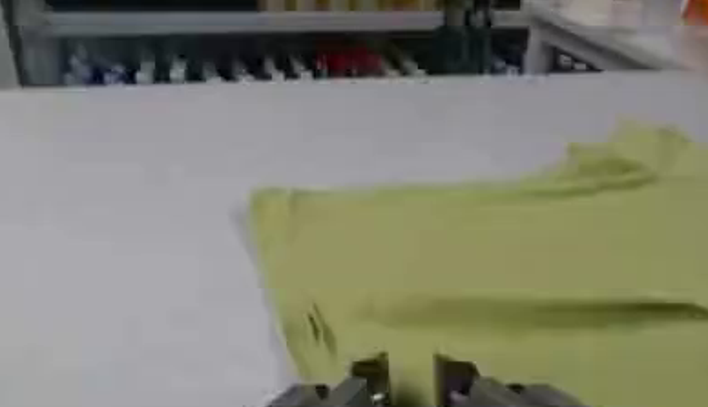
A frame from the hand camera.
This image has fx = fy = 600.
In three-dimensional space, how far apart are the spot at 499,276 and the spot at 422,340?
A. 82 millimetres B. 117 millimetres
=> A
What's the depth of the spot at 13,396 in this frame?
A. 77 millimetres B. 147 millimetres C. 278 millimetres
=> C
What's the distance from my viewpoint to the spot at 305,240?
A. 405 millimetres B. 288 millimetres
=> A
